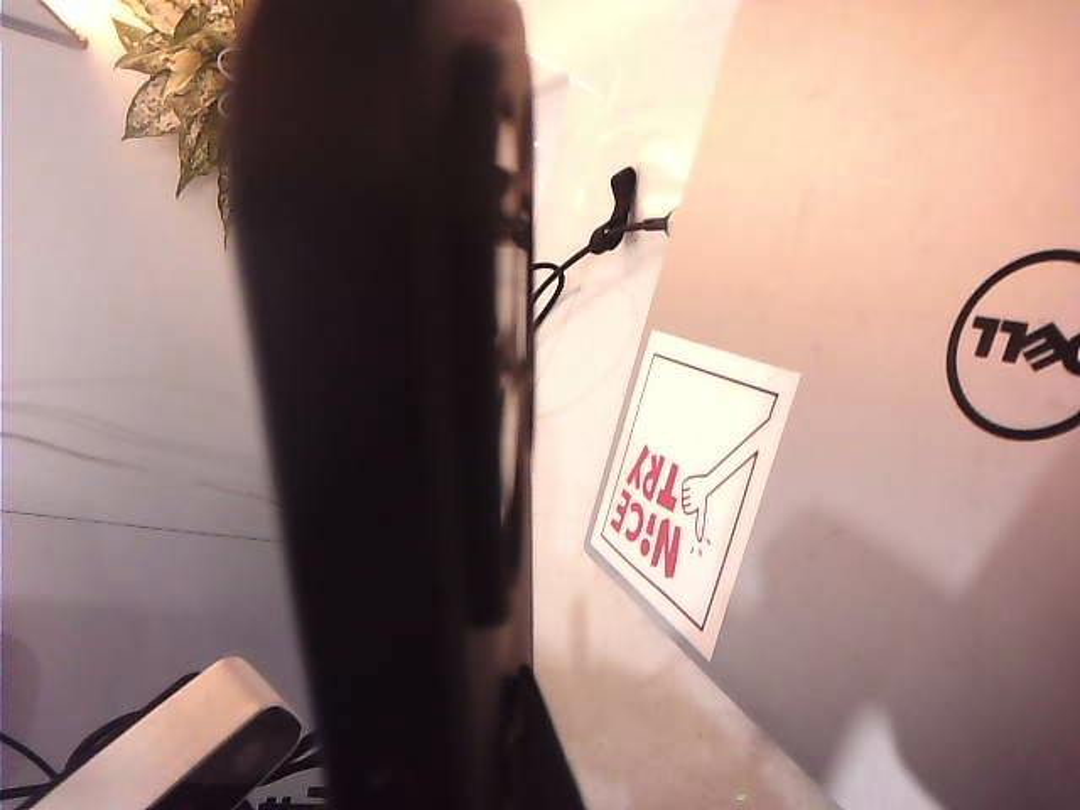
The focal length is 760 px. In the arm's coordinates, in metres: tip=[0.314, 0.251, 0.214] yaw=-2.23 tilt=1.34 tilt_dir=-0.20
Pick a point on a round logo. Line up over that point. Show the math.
Round logo: at (1015, 341)
Going straight down, the gripper lands at: (1037, 754)
Error right in the image ≈ 0.021 m, after correcting for the viewing angle (in raw pixels, the point is left of the landing spot)
Error up in the image ≈ 0.078 m
Image right, in the arm's axes = (cos(yaw), sin(yaw)) = (cos(-2.23), sin(-2.23)) = (-0.612, -0.790)
Image up, in the arm's axes = (-sin(yaw), cos(yaw)) = (0.790, -0.612)
Move = error right × image right + error up × image up = 0.021 × (-0.612, -0.790) + 0.078 × (0.790, -0.612) = (0.049, -0.064) m
Target = tip + move = (0.314, 0.251) + (0.049, -0.064) = (0.363, 0.187) m
Length of the move = √(0.049² + (-0.064)²) = 0.081 m
Already lined up (within 0.02 m)? 0.081 ≥ 0.02, so no
